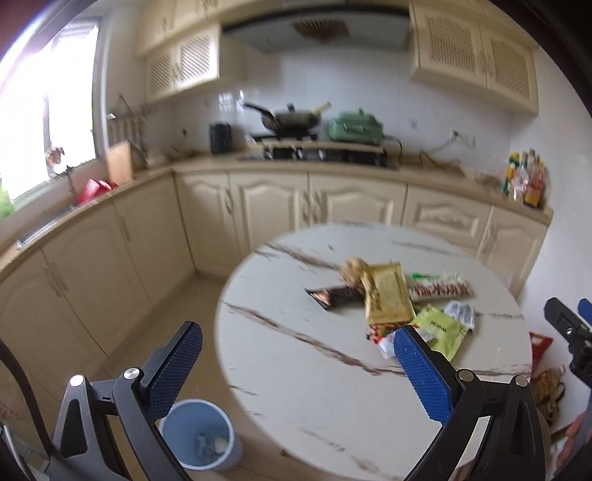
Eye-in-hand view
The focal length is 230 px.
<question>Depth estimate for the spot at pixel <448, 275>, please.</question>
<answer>The depth is 12.8 inches.</answer>
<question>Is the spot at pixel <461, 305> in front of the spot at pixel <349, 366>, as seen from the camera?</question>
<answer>no</answer>
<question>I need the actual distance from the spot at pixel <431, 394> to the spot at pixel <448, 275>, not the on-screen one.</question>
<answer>About 12.7 inches apart.</answer>
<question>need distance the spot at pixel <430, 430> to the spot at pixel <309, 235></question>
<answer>Best guess: 15.2 inches.</answer>
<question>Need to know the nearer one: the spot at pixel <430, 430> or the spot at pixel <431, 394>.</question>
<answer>It's the spot at pixel <431, 394>.</answer>
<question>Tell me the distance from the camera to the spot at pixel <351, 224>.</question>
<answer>Roughly 20.0 inches.</answer>
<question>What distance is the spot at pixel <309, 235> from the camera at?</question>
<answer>Approximately 17.9 inches.</answer>
